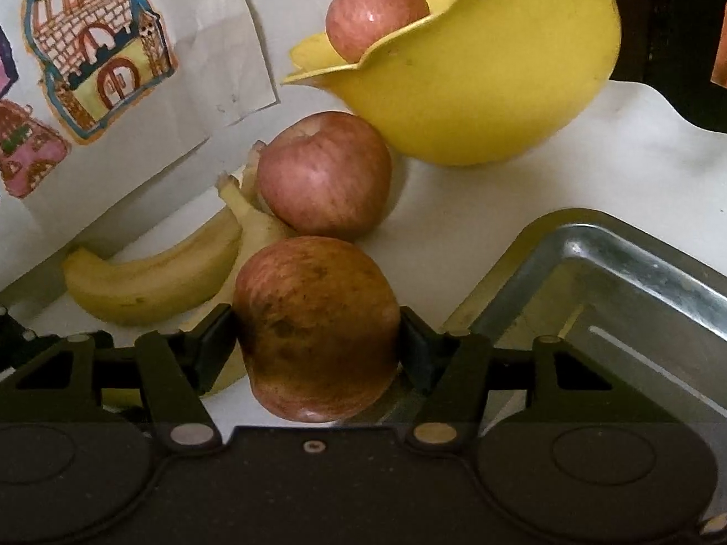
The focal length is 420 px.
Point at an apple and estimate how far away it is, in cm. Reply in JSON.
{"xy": [316, 327], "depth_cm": 10.9}
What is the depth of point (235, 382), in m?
0.18
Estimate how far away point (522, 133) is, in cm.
16.8
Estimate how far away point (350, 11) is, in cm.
22.4
